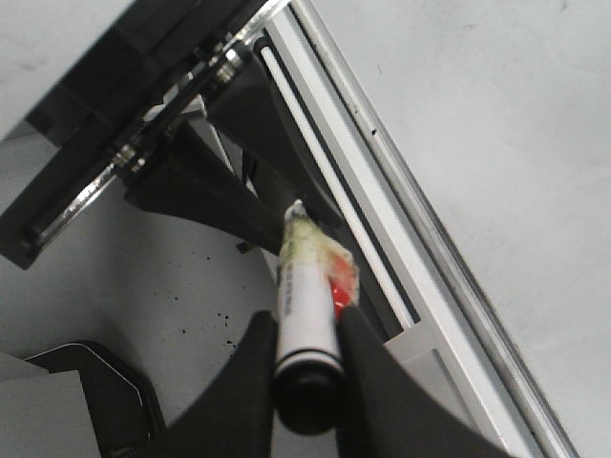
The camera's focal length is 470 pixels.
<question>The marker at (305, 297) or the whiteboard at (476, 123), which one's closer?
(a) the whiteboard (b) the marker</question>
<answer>b</answer>
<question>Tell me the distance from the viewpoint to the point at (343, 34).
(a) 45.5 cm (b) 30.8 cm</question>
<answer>b</answer>
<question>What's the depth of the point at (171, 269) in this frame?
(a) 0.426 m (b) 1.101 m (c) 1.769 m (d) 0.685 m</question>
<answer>b</answer>
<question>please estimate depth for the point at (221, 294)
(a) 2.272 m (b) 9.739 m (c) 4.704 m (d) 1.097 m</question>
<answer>d</answer>
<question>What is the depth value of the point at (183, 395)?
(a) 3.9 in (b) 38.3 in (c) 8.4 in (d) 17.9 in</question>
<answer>b</answer>
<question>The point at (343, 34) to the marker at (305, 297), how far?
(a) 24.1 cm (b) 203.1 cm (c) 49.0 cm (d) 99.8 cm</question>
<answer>a</answer>
